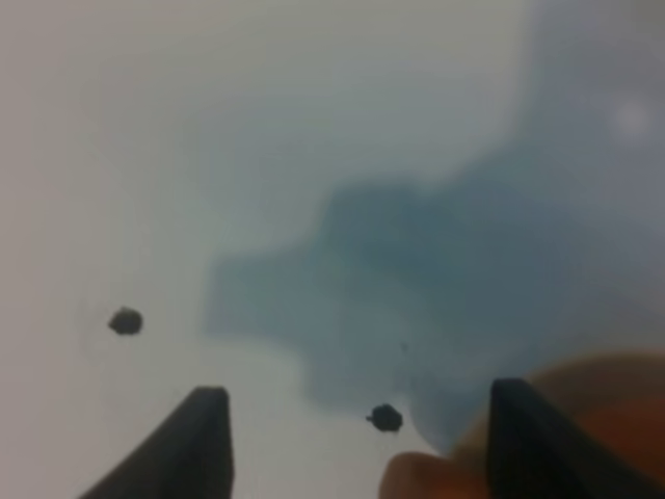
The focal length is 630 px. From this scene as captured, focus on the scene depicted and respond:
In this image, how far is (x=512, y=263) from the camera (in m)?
0.176

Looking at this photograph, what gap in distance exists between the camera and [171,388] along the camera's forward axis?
178mm

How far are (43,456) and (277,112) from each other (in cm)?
11.6

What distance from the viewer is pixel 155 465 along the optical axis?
0.320 ft

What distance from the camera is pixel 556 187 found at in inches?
6.97

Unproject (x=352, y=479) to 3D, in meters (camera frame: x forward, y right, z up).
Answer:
(0.175, 0.005, -0.063)

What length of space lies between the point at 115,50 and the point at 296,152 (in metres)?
0.059

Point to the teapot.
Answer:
(592,399)

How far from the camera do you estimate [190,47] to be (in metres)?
0.182

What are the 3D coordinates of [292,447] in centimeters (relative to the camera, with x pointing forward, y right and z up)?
(17.6, -1.2, -5.4)

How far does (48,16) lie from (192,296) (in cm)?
9.1

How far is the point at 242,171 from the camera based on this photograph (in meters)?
0.180

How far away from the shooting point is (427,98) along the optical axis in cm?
18.0

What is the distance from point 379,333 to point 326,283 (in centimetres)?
2.0

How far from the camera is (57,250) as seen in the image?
180 mm
